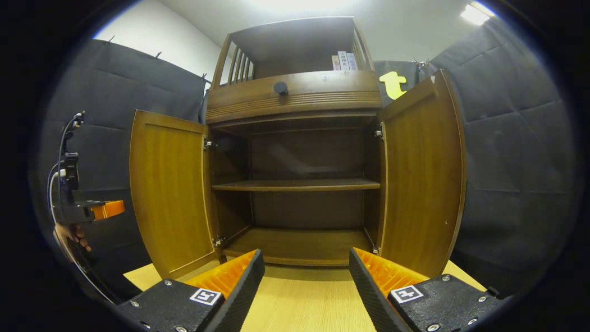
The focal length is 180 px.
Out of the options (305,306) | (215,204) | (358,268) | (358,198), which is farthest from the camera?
(358,198)

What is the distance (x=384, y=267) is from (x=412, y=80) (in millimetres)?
1778

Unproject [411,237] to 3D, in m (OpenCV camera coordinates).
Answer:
(0.250, 0.176, 0.302)

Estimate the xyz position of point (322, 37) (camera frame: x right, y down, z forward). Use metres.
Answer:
(0.125, -0.735, 0.684)

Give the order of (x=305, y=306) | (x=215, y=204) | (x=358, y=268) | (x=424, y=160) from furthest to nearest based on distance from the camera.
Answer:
(x=215, y=204) → (x=305, y=306) → (x=424, y=160) → (x=358, y=268)

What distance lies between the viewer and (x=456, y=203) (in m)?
0.176

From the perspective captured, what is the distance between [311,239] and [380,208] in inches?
14.23

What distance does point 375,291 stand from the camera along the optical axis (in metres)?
0.070

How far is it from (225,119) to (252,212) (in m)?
0.570

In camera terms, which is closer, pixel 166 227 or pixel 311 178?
pixel 166 227

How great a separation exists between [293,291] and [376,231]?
36.7 centimetres

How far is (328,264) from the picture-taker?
0.509m

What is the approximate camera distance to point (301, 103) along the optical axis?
0.507 metres

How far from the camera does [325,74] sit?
1.672ft

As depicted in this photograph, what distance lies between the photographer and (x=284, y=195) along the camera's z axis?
0.896 m

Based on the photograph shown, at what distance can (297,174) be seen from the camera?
2.854 feet

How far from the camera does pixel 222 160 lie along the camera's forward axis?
0.661 meters

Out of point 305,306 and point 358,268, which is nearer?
point 358,268

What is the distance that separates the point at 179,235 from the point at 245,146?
56.2 cm

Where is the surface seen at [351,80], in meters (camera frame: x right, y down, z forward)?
(0.176, -0.312, 0.494)

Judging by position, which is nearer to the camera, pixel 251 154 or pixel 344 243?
pixel 344 243

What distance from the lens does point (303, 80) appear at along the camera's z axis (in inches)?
20.28

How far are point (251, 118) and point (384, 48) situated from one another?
1.684 metres
